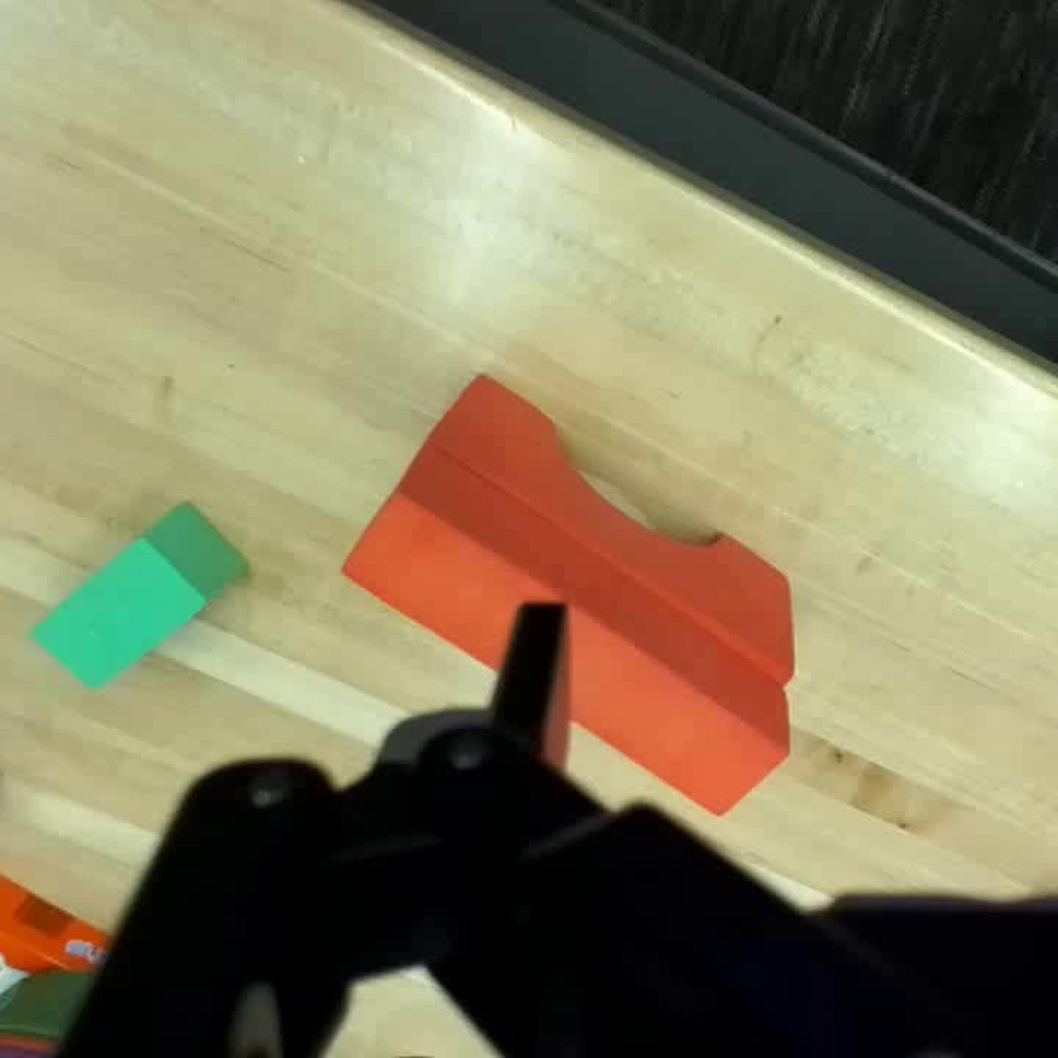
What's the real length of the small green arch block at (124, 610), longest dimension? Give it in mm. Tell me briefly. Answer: Measured end to end, the small green arch block at (124, 610) is approximately 83 millimeters.
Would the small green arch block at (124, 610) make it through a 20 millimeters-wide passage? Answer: No.
